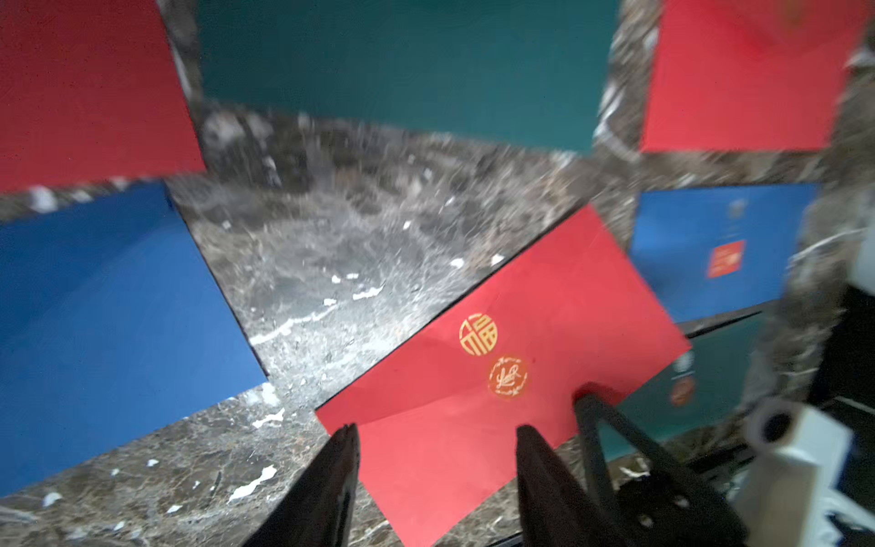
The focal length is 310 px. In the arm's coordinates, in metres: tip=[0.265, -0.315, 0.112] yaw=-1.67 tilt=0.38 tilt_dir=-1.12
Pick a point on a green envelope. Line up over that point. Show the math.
Green envelope: at (481, 69)
Where the gripper would land: (376, 309)
Error right in the picture ≈ 0.063 m
Error up in the picture ≈ 0.126 m
Picture right, in the arm's axes = (cos(yaw), sin(yaw)) = (cos(-1.67), sin(-1.67)) = (-0.099, -0.995)
Picture up, in the arm's axes = (-sin(yaw), cos(yaw)) = (0.995, -0.099)
Move = error right · picture right + error up · picture up = 0.063 · (-0.099, -0.995) + 0.126 · (0.995, -0.099) = (0.119, -0.075) m
Target = tip + move = (0.265, -0.315) + (0.119, -0.075) = (0.384, -0.390) m
Distance to move = √(0.119² + (-0.075)²) = 0.141 m
Lined up before the move (within 0.02 m)? 0.141 ≥ 0.02, so no
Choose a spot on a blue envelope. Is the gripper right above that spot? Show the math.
Blue envelope: at (712, 249)
Where the gripper would land: (376, 309)
Error right in the picture ≈ 0.289 m
Error up in the picture ≈ 0.016 m
Picture right, in the arm's axes = (cos(yaw), sin(yaw)) = (cos(-1.67), sin(-1.67)) = (-0.099, -0.995)
Picture up, in the arm's axes = (-sin(yaw), cos(yaw)) = (0.995, -0.099)
Move = error right · picture right + error up · picture up = 0.289 · (-0.099, -0.995) + 0.016 · (0.995, -0.099) = (-0.013, -0.289) m
Target = tip + move = (0.265, -0.315) + (-0.013, -0.289) = (0.252, -0.604) m
Distance to move = √((-0.013)² + (-0.289)²) = 0.289 m
Lined up (within 0.02 m)? 0.289 ≥ 0.02, so no
